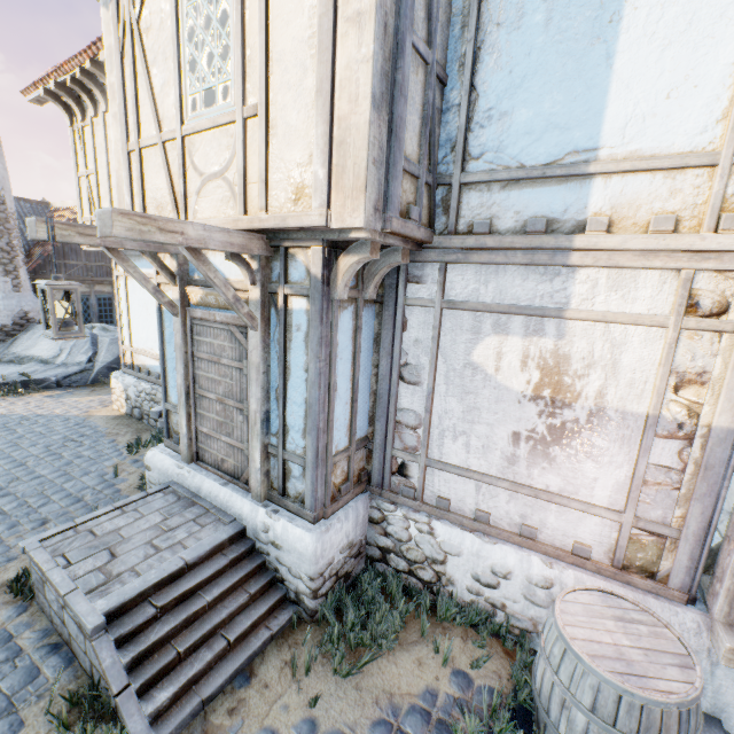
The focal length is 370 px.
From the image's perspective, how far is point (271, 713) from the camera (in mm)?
3084

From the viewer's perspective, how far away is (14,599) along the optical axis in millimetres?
3992

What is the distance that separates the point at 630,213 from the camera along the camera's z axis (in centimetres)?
300

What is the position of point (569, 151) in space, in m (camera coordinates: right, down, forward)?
(1.73, -1.83, 3.13)

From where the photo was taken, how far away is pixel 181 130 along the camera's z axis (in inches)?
154

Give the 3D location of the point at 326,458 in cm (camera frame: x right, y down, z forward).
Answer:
(-43, 97, 392)

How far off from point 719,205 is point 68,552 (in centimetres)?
649

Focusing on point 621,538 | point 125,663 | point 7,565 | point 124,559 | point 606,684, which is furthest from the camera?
point 7,565

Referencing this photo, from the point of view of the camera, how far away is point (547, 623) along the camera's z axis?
9.86 ft

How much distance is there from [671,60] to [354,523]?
16.5 ft

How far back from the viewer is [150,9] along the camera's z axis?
3.94 m

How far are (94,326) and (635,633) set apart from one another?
16570 millimetres

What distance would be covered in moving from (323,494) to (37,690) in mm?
2867

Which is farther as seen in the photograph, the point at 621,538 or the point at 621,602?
the point at 621,538

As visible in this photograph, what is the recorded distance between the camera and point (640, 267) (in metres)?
2.99

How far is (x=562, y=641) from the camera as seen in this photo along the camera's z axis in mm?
2717

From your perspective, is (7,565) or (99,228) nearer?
(99,228)

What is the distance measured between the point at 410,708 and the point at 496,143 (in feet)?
16.7

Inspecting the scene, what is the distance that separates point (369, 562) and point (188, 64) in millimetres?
5920

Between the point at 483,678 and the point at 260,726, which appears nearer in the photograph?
the point at 260,726

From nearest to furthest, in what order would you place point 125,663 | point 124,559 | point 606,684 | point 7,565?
point 606,684 → point 125,663 → point 124,559 → point 7,565

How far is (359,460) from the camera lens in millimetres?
4543

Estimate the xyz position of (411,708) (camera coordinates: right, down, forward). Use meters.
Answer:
(0.38, 2.97, 3.19)
